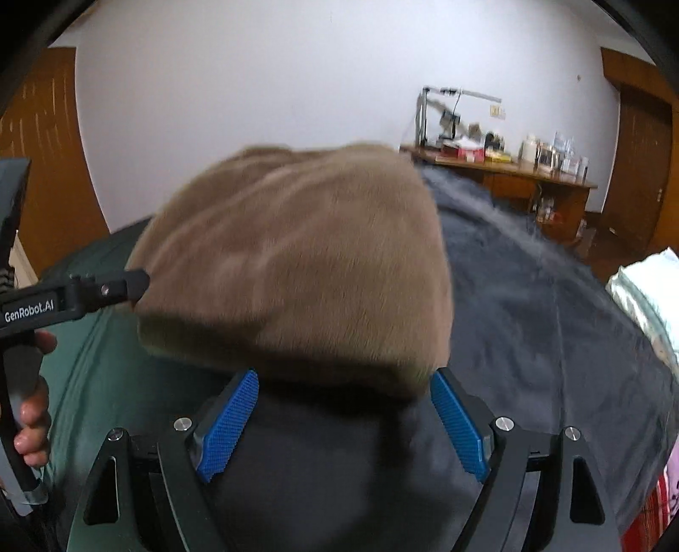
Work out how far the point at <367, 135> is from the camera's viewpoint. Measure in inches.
53.1 inches.
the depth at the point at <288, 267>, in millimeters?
The point at <288, 267> sits about 112 millimeters away.
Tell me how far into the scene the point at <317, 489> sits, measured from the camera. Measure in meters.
Depth: 0.103 meters.
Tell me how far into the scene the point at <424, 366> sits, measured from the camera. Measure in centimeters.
I'd say 10.0 centimeters.
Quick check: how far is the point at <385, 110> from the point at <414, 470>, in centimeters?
Just about 167.3 centimeters.
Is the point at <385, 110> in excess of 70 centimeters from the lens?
yes
